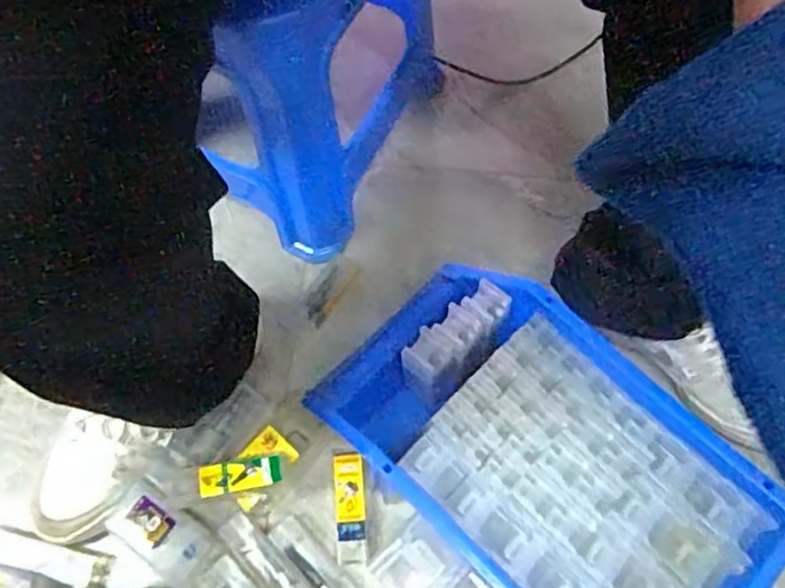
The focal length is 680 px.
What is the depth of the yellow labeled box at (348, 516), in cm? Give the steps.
Endpoints: (347, 453), (352, 565)
Physical span ≈ 10.3 cm
Span in the image = √((352 − 347)² + (565 − 453)²) = 112 px
Distance from the camera = focal length × physical span ÷ span in the image = 680 × 10.3 ÷ 112 = 62.5 cm
